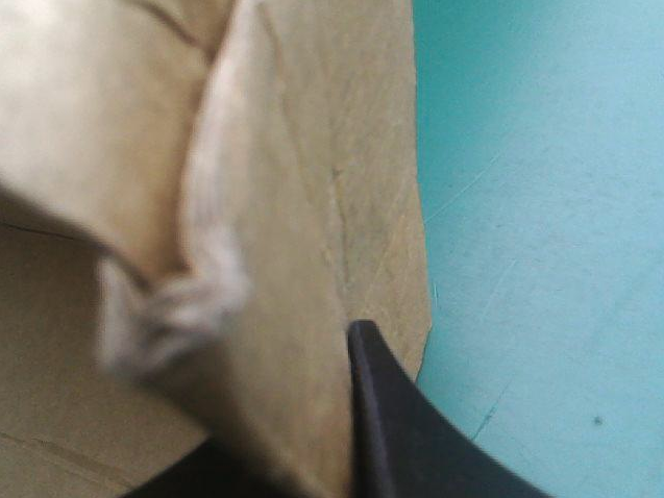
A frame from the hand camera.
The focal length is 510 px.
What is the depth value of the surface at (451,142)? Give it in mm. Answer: Estimated at 246 mm.
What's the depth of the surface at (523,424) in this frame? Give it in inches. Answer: It's roughly 7.5 in from the lens.
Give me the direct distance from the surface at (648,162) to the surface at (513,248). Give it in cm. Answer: Roughly 6.7 cm.
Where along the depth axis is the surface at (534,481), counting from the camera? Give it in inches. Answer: 7.2 in.
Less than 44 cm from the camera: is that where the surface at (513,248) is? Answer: Yes
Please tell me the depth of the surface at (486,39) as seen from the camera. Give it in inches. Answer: Close to 10.6 in.
